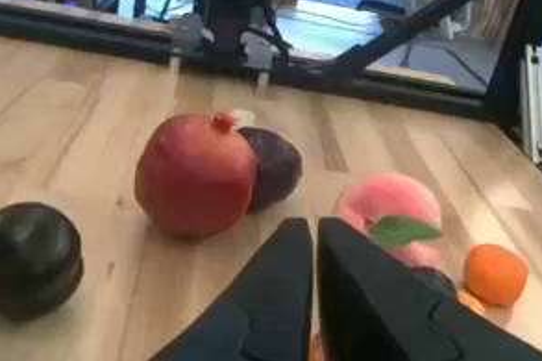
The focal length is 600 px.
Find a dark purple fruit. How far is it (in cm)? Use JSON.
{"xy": [276, 154], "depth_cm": 44.5}
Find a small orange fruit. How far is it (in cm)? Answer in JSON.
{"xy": [494, 265], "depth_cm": 41.4}
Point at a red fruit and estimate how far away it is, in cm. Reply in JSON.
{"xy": [195, 169], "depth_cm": 37.4}
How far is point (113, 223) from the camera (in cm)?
42.0
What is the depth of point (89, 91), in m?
0.626
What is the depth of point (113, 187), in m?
0.462
